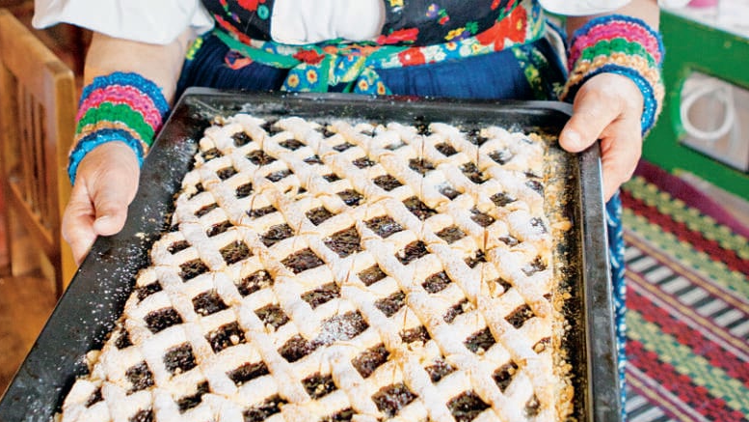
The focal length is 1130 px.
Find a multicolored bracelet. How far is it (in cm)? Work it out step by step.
Location: (619, 59)
Edge pixels: (575, 31), (664, 89)
Apparent span = √((664 - 575)² + (89 - 31)²) = 106 px
Actual span ≈ 8.5 cm
Depth = focal length · actual span / apparent span = 1130 · 8.5 / 106 = 90.6 cm
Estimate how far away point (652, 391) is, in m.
1.261
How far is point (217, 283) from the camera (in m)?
0.791
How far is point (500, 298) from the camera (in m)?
0.767
